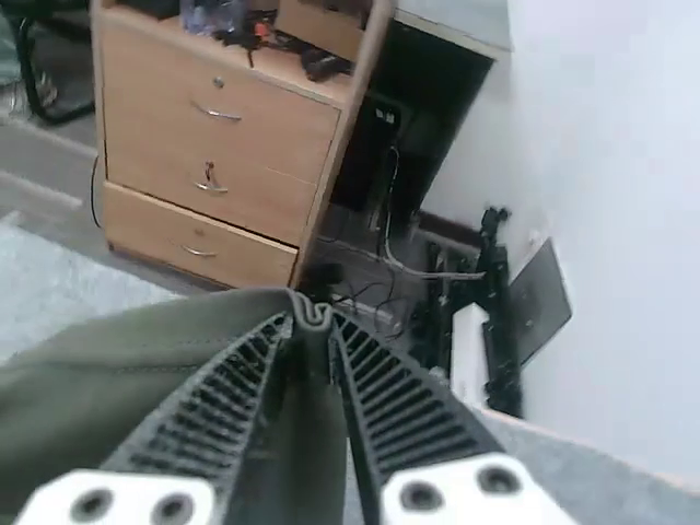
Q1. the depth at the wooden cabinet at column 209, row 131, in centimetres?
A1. Approx. 108.7 cm

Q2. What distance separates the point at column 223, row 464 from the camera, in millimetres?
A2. Approx. 83 mm

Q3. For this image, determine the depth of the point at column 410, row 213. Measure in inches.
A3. Approx. 64.9 in

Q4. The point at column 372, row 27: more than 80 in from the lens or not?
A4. No

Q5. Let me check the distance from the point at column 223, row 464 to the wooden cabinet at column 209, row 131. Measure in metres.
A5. Approx. 1.085 m

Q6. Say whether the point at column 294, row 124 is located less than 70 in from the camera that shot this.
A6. Yes

